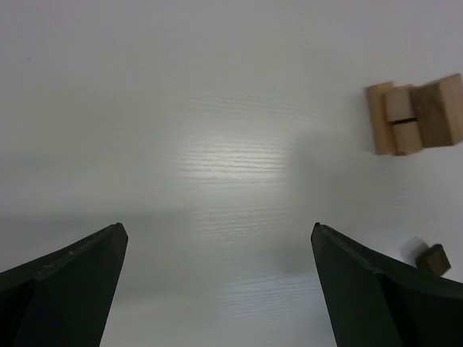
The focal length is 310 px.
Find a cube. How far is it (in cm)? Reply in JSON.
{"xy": [398, 103], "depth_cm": 31.3}
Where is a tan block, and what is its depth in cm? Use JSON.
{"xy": [440, 104], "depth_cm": 27.8}
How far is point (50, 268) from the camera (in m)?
0.092
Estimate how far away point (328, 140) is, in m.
0.323
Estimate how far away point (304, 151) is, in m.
0.315
